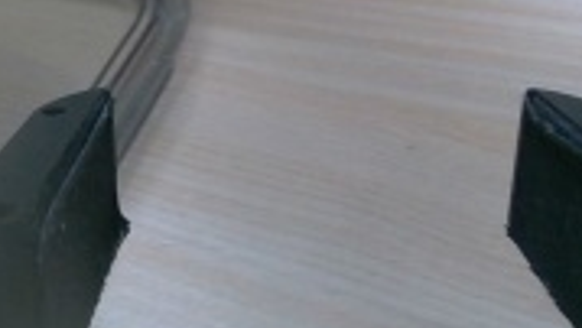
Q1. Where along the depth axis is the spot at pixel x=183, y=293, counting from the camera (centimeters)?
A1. ~14.9 cm

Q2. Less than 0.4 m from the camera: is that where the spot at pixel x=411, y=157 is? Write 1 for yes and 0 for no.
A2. 1

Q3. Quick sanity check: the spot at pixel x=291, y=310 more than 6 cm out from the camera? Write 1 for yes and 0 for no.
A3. 1

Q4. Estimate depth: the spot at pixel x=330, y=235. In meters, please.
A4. ~0.154 m

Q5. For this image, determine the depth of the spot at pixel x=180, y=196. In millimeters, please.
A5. ~162 mm

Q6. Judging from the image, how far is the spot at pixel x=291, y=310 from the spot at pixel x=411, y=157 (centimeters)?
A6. ~4.5 cm

